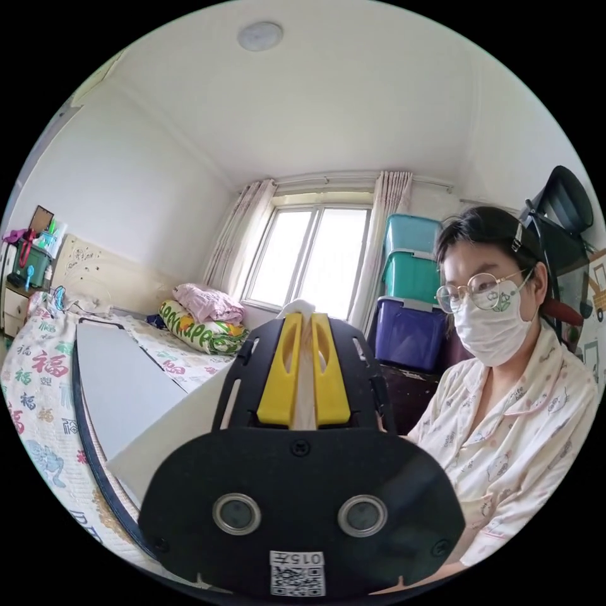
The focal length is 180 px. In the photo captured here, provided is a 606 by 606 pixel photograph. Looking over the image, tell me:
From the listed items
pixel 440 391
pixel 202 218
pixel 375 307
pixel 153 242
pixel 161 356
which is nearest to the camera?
pixel 440 391

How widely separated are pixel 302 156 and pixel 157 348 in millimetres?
3895

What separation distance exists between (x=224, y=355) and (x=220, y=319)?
0.522 meters

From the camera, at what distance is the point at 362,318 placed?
2.067 m

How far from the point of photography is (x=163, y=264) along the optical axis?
277.0 centimetres

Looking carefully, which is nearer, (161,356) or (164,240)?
(161,356)

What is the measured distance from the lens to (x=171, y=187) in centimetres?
243.9

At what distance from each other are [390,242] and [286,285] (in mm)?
2028

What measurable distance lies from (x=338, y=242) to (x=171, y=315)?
10.300 ft

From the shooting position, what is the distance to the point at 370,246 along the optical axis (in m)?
2.216

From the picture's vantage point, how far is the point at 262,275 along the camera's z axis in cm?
350.7

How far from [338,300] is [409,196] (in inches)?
84.81

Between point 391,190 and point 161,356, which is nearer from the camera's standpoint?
point 161,356

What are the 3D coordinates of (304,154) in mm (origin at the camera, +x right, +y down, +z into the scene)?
(0, -2932, 2624)

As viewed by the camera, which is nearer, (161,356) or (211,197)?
(161,356)

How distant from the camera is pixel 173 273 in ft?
9.882

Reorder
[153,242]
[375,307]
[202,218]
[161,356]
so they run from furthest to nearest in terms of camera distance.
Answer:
1. [202,218]
2. [153,242]
3. [375,307]
4. [161,356]

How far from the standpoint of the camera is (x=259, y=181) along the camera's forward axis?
11.542 feet

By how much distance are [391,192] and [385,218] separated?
617 mm

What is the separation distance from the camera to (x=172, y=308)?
245.2cm

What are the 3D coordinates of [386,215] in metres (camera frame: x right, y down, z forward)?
(1.197, -1.358, 2.214)

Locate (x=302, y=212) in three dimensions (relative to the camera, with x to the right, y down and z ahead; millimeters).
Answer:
(-54, -2091, 3517)

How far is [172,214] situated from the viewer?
105.50 inches
